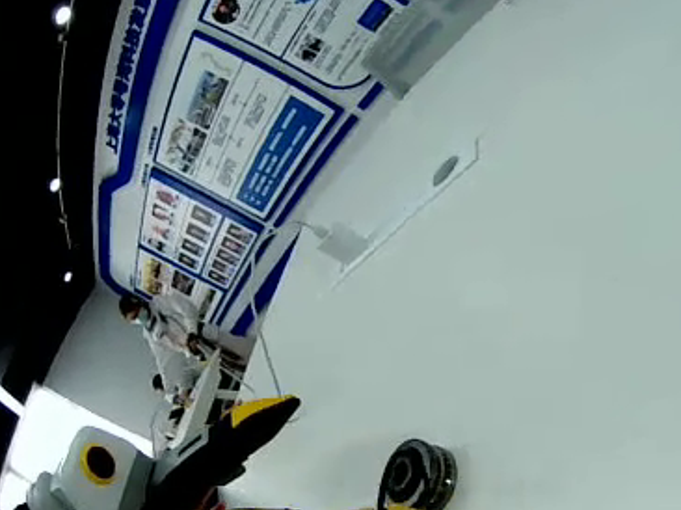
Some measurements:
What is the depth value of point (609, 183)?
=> ~0.180 m
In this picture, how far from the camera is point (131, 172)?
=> ~2.822 m
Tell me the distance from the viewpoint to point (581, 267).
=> ~0.172 m
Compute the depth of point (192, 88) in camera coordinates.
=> ~2.219 m
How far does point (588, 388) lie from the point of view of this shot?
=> ~0.131 m
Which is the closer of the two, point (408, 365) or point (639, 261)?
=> point (639, 261)
